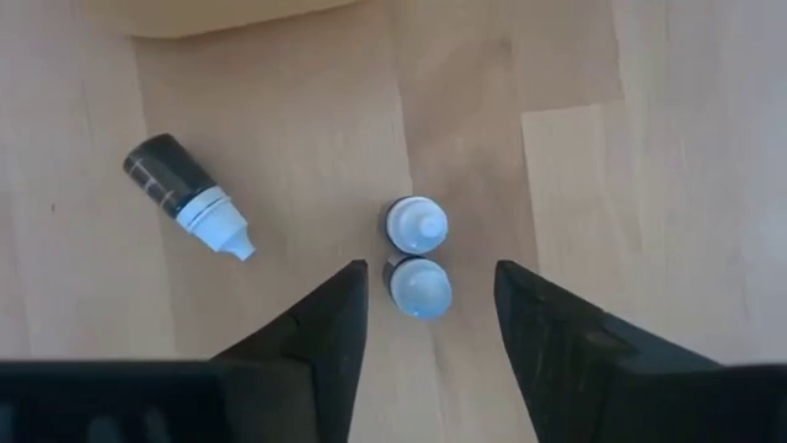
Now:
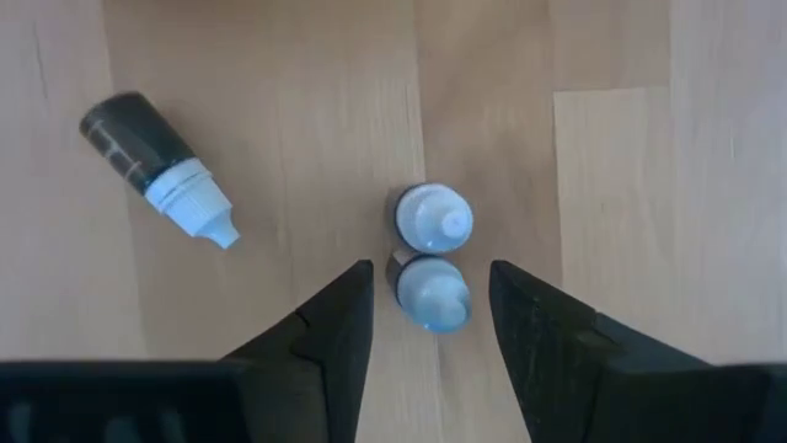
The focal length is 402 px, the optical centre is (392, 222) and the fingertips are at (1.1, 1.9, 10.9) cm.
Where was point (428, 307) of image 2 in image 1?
[416, 298]
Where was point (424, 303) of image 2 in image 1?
[412, 295]
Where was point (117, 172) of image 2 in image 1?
[153, 201]
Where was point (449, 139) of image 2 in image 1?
[431, 159]
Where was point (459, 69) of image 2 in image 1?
[436, 99]
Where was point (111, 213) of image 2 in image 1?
[147, 235]
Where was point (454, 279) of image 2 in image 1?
[435, 274]
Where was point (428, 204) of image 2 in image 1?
[409, 213]
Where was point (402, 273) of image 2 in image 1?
[394, 273]
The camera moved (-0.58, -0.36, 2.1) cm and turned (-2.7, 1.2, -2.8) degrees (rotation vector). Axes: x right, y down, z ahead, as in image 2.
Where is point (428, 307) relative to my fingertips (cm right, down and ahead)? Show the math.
Match in image 1: (416, 298)
Lens distortion: small
Without the rotation = (416, 298) rotated by (2.7, -1.2, 2.8) degrees = (404, 279)
Parallax in y = 279 − 307 = -28 px
Pixels from centre = 279 − 222 = 57 px
Depth = (focal length × move down − pixels from centre × move ahead) ÷ parallax = (402 × (-0.36) − 57 × 2.1) ÷ (-28) = (-144.72 − 119.7) ÷ (-28) = -264.42 ÷ (-28) = 9.4 cm
Right of the camera = (x − centre x) × depth ÷ focal length = (428 − 392) × 9.4 ÷ 402 = 0.8 cm
Down from the camera = (y − centre y) × depth ÷ focal length = (307 − 222) × 9.4 ÷ 402 = 2.0 cm
Offset = (right, down, depth) − fingertips = (0.8, 2.0, 9.4) − (1.1, 1.9, 10.9) = (-0.3, 0.1, -1.5) cm
Between the fingers? yes
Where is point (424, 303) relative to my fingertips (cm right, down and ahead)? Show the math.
Match in image 1: (412, 295)
Lens distortion: small
Without the rotation = (412, 295) rotated by (2.7, -1.2, 2.8) degrees = (400, 276)
Parallax in y = 276 − 303 = -27 px
Pixels from centre = 276 − 222 = 54 px
Depth = (focal length × move down − pixels from centre × move ahead) ÷ parallax = (402 × (-0.36) − 54 × 2.1) ÷ (-27) = (-144.72 − 113.4) ÷ (-27) = -258.12 ÷ (-27) = 9.6 cm
Right of the camera = (x − centre x) × depth ÷ focal length = (424 − 392) × 9.6 ÷ 402 = 0.8 cm
Down from the camera = (y − centre y) × depth ÷ focal length = (303 − 222) × 9.6 ÷ 402 = 1.9 cm
Offset = (right, down, depth) − fingertips = (0.8, 1.9, 9.6) − (1.1, 1.9, 10.9) = (-0.3, 0.0, -1.3) cm
Between the fingers? yes
